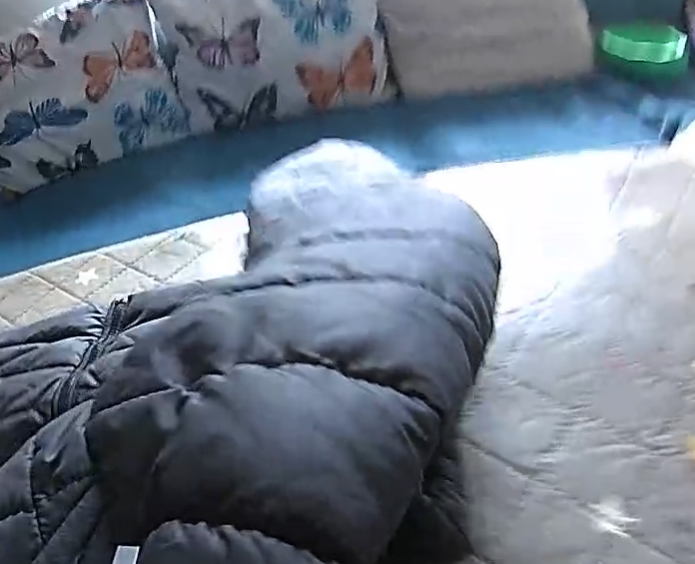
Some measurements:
Camera-to-spot at pixel (84, 135) range? It's 5.1 ft away.
Report the depth value at the spot at pixel (84, 105). The camera is 5.0 ft from the spot at pixel (84, 105).
Locate the green bowl with one point. (640, 50)
is there a beige pillow here
(Y/N) Y.
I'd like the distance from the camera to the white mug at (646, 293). I can't spot any white mug.
